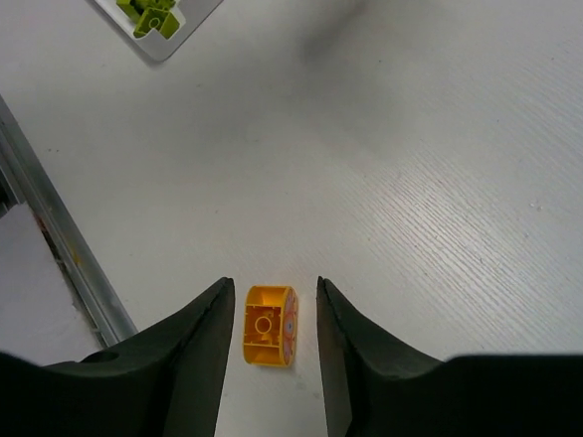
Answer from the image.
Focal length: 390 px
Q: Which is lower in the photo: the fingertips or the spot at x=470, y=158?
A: the fingertips
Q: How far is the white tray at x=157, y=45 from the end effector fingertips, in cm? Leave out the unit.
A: 38.2
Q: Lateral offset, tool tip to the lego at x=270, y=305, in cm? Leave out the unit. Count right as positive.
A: -1.1
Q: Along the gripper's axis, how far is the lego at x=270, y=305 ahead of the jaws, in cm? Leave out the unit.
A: 7.1
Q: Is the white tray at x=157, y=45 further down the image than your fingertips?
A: no
